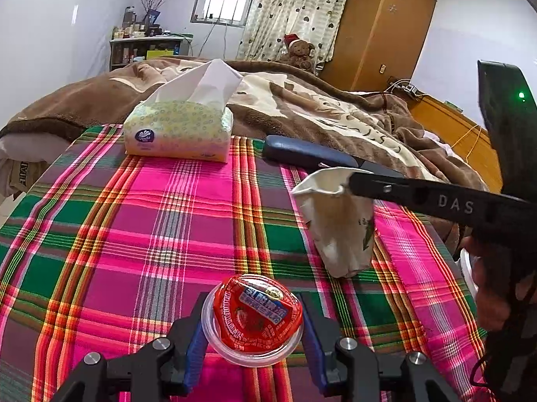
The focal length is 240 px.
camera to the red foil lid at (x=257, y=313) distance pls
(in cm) 9.7 centimeters
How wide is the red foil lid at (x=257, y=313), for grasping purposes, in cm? 3.7 centimeters
